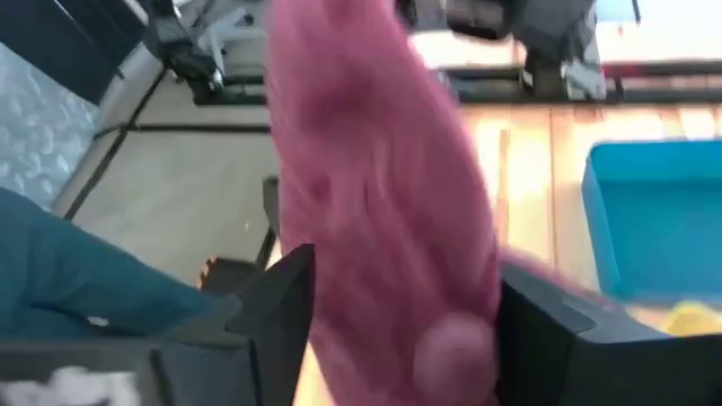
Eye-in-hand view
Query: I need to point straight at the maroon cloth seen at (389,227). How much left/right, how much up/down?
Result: Left by 0.4 cm, then up by 2.0 cm.
